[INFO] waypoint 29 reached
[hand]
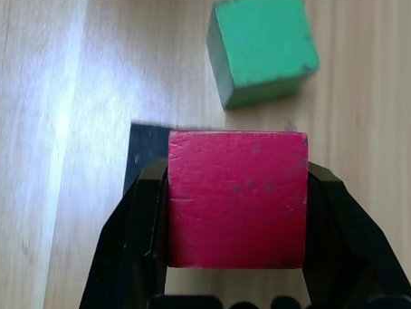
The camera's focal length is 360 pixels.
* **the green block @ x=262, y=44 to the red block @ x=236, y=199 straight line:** 8.6 centimeters.
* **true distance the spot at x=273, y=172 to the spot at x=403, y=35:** 16.4 centimeters.
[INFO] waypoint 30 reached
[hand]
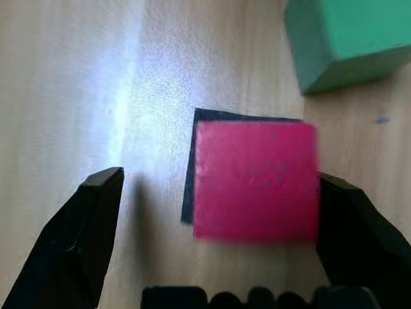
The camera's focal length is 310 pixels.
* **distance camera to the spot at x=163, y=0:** 15.7 centimeters.
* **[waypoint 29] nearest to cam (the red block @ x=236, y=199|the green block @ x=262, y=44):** The red block.
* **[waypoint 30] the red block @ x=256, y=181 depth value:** 10.6 centimeters.
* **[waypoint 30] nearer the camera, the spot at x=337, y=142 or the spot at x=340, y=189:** The spot at x=340, y=189.
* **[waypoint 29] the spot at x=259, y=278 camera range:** 18.6 centimeters.
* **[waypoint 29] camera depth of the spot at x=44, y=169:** 18.3 centimeters.
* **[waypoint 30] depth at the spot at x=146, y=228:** 14.5 centimeters.
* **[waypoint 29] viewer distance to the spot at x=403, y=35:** 21.0 centimeters.
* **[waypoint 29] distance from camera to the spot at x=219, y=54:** 17.1 centimeters.
